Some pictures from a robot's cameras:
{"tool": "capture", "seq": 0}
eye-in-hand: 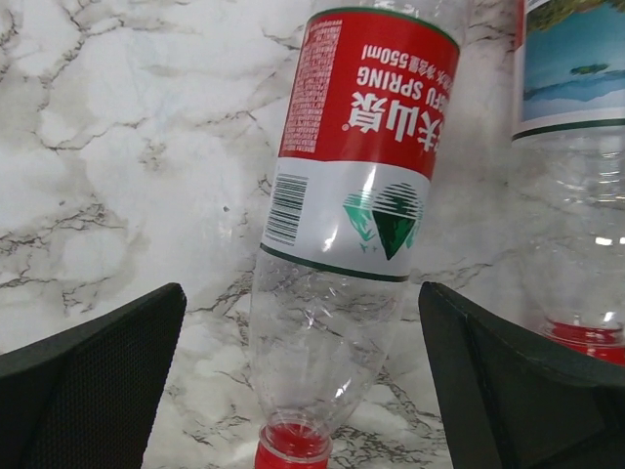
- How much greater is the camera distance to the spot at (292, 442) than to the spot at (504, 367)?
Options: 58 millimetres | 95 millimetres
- 95 millimetres
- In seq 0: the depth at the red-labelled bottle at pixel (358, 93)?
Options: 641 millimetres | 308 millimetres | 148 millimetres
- 148 millimetres
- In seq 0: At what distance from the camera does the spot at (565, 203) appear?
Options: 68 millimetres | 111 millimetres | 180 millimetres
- 180 millimetres
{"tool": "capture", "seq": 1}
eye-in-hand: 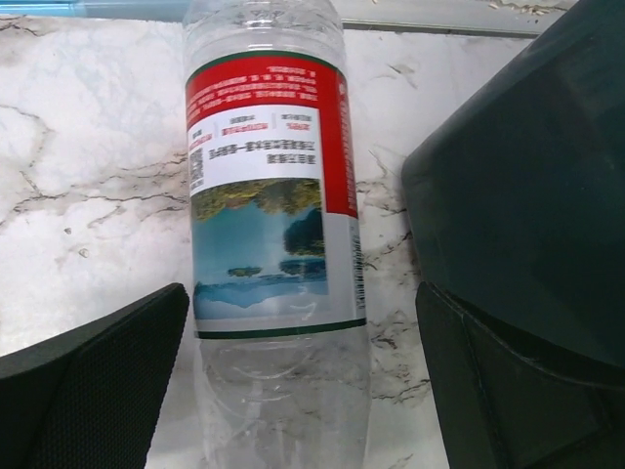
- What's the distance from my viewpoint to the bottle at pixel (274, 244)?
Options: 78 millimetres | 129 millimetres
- 129 millimetres
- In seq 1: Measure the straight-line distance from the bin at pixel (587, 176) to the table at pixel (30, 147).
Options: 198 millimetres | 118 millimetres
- 198 millimetres
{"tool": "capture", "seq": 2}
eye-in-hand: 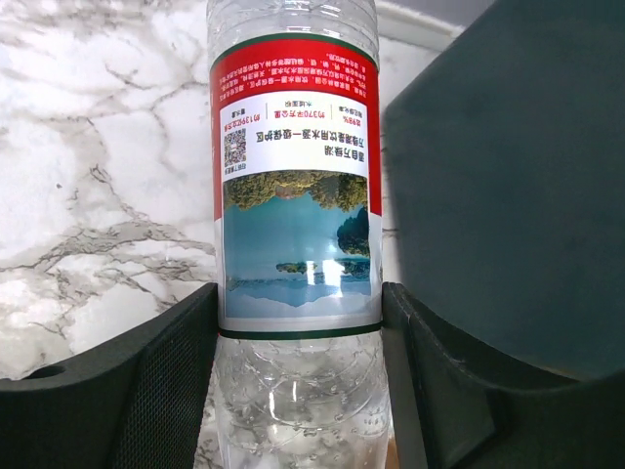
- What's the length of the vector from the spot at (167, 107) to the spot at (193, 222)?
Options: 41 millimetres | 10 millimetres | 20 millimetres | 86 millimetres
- 86 millimetres
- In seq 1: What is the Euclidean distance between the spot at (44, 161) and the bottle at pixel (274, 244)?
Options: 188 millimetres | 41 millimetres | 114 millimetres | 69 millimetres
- 114 millimetres
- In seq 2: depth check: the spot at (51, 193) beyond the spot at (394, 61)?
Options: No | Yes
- No
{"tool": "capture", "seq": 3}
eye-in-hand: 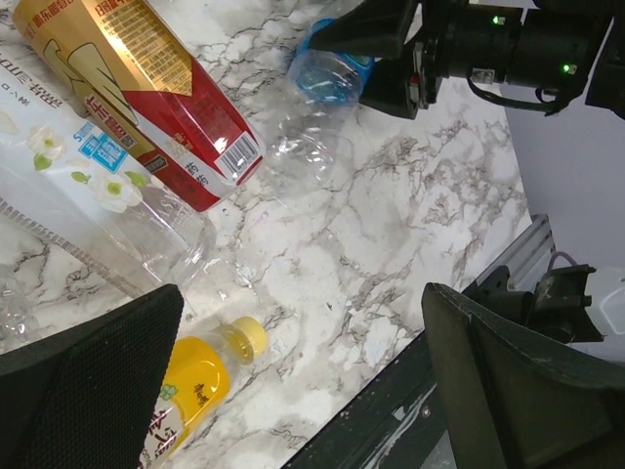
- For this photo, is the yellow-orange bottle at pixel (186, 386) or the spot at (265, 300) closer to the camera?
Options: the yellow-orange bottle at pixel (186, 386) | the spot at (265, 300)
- the yellow-orange bottle at pixel (186, 386)
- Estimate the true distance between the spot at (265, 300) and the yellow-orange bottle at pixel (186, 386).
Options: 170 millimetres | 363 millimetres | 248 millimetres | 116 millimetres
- 116 millimetres
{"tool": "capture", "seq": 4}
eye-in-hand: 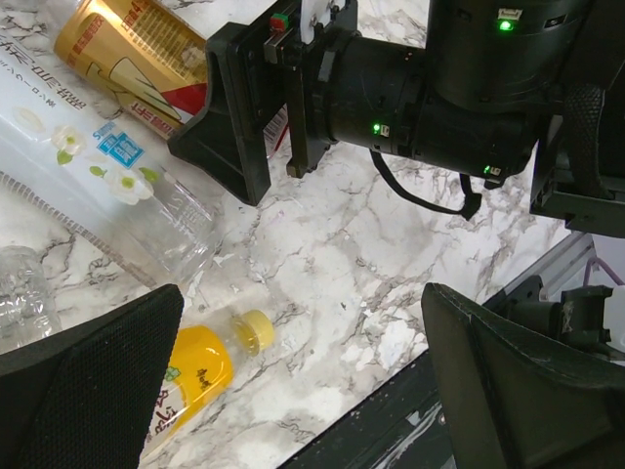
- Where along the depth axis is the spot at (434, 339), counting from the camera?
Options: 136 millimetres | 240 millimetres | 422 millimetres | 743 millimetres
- 136 millimetres
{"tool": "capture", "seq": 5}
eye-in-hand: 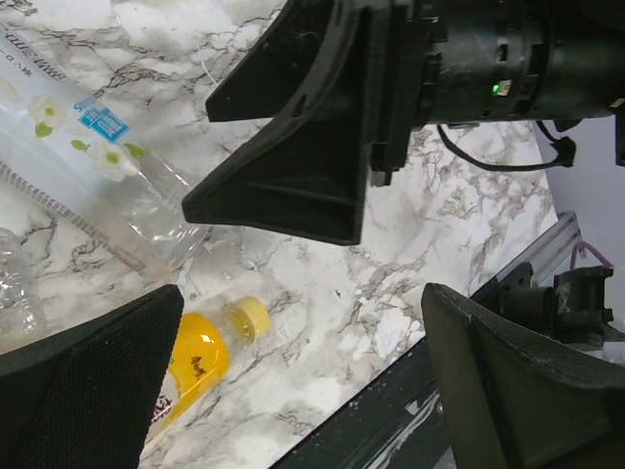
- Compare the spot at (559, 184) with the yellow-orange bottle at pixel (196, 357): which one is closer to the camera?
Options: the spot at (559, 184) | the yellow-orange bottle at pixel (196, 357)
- the yellow-orange bottle at pixel (196, 357)
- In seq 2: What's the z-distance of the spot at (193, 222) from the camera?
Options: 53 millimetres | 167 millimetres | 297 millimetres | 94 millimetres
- 297 millimetres
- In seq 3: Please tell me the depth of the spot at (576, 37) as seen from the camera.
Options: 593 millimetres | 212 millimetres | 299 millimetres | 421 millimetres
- 299 millimetres
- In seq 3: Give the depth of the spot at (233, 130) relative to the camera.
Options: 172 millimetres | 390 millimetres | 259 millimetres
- 259 millimetres
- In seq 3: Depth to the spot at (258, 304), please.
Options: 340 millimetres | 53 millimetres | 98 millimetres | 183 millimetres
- 340 millimetres
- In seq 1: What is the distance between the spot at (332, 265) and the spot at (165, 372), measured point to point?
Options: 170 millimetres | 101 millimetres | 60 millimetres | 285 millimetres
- 60 millimetres
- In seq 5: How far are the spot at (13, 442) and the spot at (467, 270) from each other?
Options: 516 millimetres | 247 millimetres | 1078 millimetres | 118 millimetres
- 516 millimetres
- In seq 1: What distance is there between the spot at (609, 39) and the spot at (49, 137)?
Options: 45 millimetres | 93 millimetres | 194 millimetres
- 194 millimetres
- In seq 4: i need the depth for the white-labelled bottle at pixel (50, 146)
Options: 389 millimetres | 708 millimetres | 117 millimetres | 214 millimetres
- 214 millimetres
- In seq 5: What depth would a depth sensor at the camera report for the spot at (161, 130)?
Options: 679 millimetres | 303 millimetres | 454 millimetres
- 303 millimetres
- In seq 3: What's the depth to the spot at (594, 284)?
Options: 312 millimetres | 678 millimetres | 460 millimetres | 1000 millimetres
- 460 millimetres
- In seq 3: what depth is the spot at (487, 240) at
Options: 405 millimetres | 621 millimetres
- 621 millimetres
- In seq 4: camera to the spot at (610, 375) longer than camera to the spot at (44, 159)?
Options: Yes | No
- No
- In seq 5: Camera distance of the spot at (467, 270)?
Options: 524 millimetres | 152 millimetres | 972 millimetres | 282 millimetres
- 524 millimetres
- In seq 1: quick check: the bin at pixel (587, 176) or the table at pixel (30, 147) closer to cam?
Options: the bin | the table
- the bin
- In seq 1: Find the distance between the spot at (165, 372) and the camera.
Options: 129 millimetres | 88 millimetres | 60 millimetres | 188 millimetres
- 129 millimetres
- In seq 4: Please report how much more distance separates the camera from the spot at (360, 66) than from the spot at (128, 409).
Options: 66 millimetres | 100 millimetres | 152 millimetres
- 100 millimetres
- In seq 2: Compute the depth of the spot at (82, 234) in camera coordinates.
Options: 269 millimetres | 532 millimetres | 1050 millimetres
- 269 millimetres
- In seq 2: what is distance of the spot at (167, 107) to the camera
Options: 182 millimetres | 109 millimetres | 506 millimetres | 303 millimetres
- 303 millimetres
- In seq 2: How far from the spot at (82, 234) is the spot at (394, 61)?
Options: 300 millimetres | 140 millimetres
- 300 millimetres
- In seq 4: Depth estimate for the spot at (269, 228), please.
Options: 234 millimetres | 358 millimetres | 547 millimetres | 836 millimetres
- 358 millimetres
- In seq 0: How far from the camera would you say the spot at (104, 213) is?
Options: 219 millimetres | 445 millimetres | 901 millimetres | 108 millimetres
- 219 millimetres
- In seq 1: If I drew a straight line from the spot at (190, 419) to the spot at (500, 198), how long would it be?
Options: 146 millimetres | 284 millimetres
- 146 millimetres
